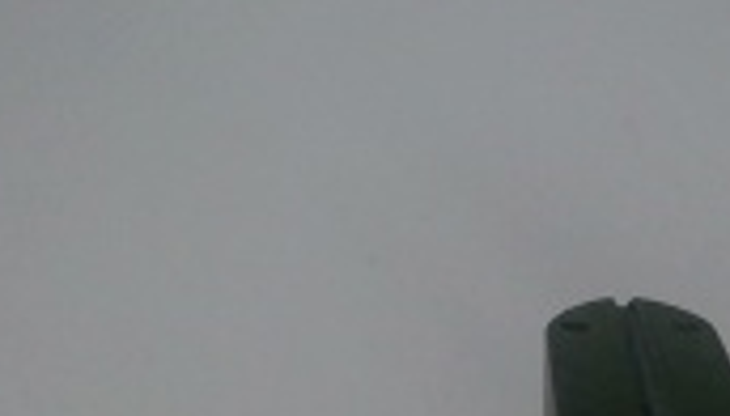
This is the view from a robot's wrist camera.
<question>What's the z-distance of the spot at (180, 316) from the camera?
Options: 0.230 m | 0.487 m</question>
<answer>0.230 m</answer>
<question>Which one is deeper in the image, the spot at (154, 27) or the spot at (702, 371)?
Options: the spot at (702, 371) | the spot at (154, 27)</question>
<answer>the spot at (154, 27)</answer>
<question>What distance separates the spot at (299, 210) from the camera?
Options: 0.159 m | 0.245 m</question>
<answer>0.245 m</answer>
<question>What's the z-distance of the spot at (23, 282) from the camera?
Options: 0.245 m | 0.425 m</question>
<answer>0.245 m</answer>
